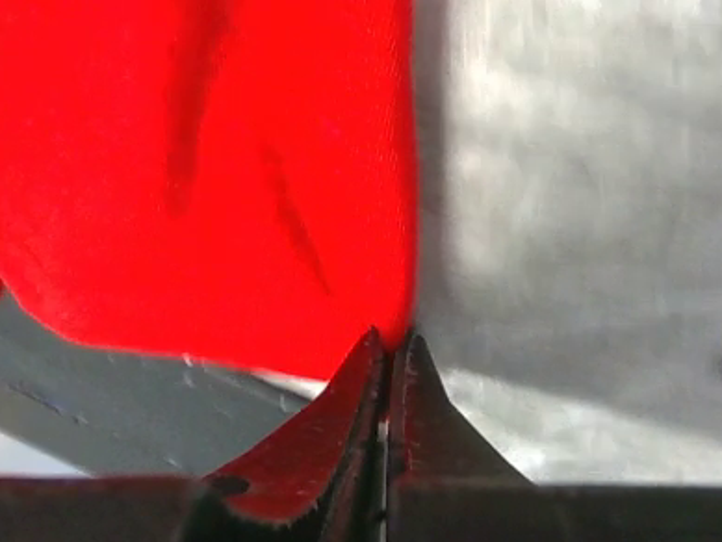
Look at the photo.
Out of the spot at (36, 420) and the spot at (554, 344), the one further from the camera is the spot at (36, 420).
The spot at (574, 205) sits 10.9 cm from the camera.
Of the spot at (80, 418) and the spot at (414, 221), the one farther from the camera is the spot at (80, 418).
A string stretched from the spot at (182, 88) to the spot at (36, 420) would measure 19.6 cm.
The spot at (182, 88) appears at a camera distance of 12.3 cm.
